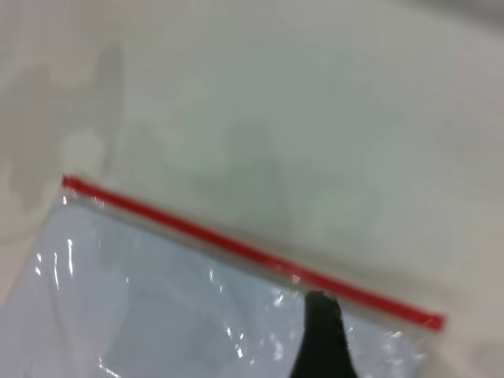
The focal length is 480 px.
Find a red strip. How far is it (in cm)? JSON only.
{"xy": [433, 322], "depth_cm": 29.5}
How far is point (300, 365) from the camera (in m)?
0.091
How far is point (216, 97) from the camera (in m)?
0.394
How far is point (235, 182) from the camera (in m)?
0.366
